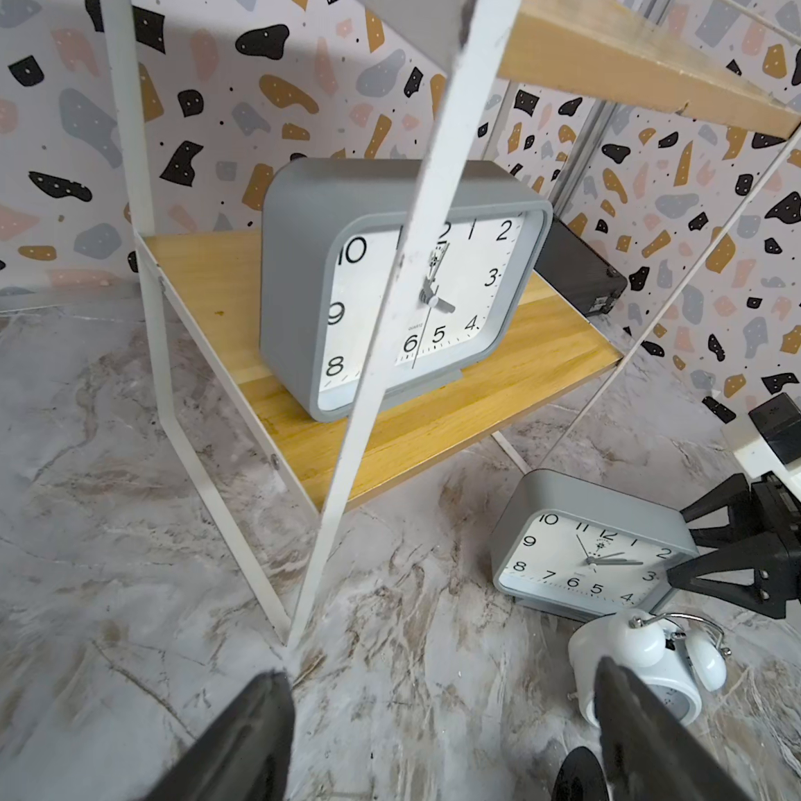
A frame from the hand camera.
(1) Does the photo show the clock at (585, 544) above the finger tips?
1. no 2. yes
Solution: 2.
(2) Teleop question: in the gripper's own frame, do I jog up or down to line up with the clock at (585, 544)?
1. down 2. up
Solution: 1.
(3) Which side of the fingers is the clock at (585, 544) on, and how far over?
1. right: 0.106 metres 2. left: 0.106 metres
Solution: 1.
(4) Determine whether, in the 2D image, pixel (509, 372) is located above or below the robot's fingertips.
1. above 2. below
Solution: 1.
